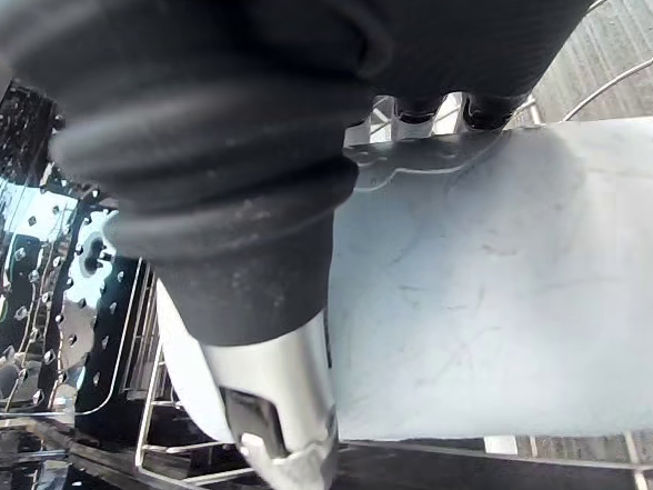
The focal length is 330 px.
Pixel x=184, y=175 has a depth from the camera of 4.9 centimetres.
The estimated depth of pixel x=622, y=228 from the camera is 8.2 centimetres.
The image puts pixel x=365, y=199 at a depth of 8.7 centimetres.
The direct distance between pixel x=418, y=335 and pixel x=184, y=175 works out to 6.3 centimetres.
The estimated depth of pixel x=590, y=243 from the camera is 8.2 centimetres.
